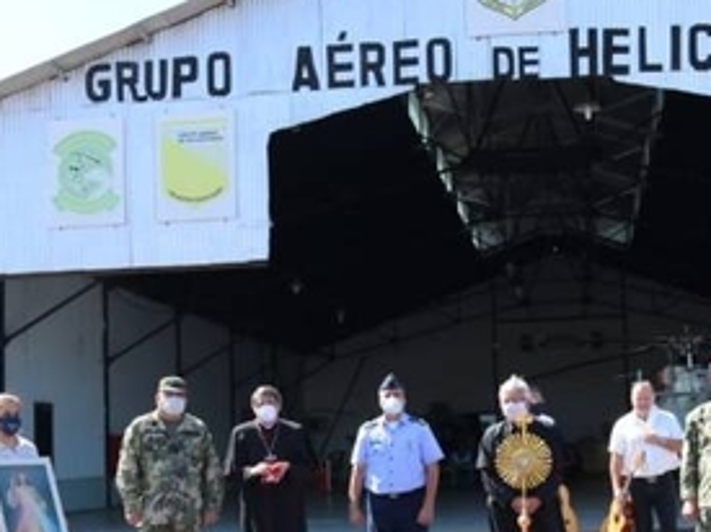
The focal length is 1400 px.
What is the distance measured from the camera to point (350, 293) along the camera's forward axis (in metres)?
32.6

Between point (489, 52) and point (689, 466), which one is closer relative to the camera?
point (689, 466)

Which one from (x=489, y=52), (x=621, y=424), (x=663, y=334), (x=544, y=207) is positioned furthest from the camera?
(x=663, y=334)

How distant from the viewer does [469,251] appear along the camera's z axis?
32.6 m

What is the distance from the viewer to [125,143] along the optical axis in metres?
18.1

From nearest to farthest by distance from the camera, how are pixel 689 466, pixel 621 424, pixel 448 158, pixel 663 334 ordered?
pixel 689 466 → pixel 621 424 → pixel 448 158 → pixel 663 334

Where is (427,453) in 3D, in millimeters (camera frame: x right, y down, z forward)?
(483, 1256, 9326)

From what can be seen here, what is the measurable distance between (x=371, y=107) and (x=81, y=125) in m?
3.78

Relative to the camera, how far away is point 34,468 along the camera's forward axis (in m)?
8.31

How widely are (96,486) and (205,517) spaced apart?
17.6 meters

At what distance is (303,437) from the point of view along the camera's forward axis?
946 cm

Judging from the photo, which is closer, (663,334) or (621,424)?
(621,424)

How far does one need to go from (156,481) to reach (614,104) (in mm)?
12717

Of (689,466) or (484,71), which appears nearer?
(689,466)

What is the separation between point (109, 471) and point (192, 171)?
33.5ft

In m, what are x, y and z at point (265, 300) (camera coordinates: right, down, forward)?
(-1.96, 0.77, 30.80)

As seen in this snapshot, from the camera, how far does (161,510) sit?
8.83 meters

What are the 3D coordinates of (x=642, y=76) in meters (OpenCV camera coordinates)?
(3.51, -2.33, 17.03)

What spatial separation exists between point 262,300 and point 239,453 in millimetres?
21509

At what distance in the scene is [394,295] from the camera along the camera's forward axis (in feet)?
115

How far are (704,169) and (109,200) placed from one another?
406 inches

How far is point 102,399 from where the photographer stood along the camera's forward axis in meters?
26.4

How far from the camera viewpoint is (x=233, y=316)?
3204 centimetres
